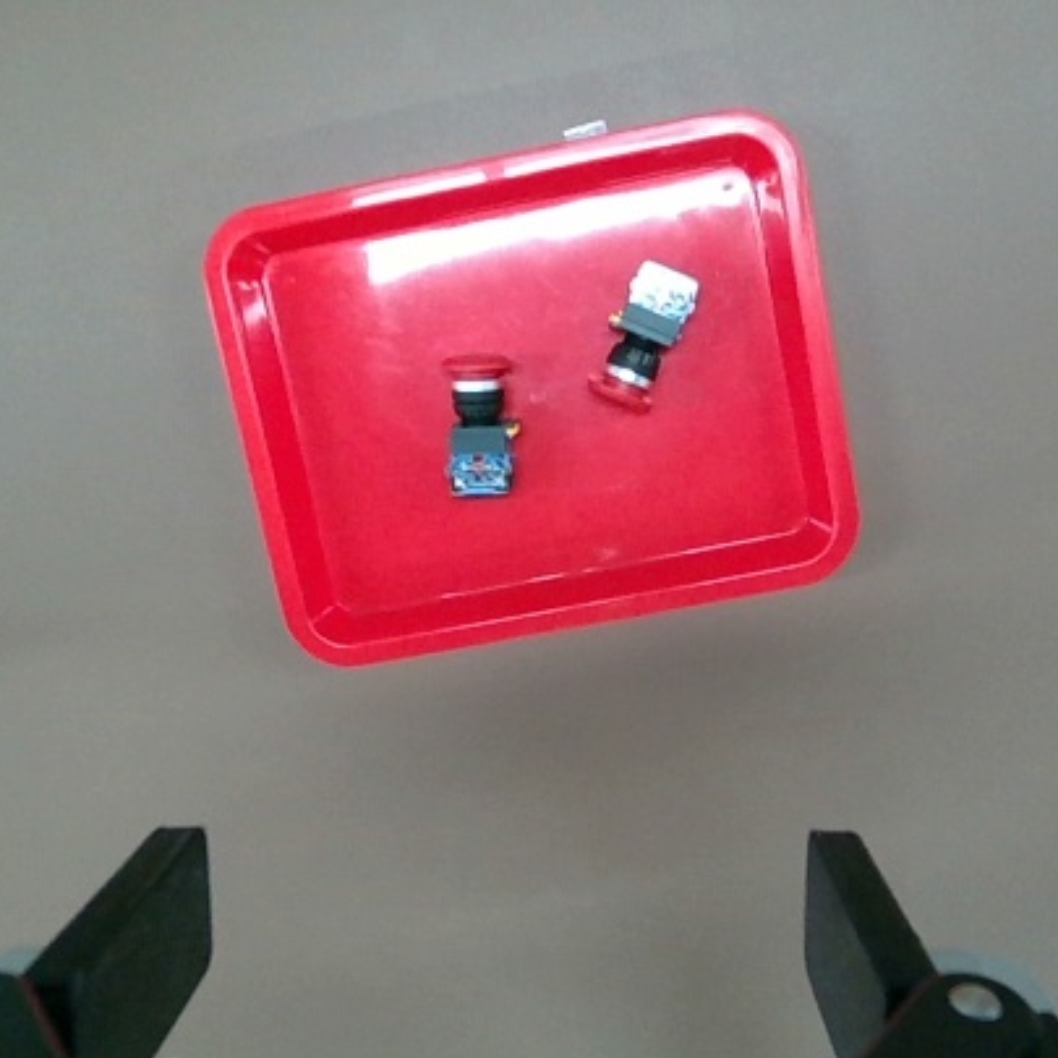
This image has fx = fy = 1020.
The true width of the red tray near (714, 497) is 0.34 m.
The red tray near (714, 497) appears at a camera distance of 0.61 m.
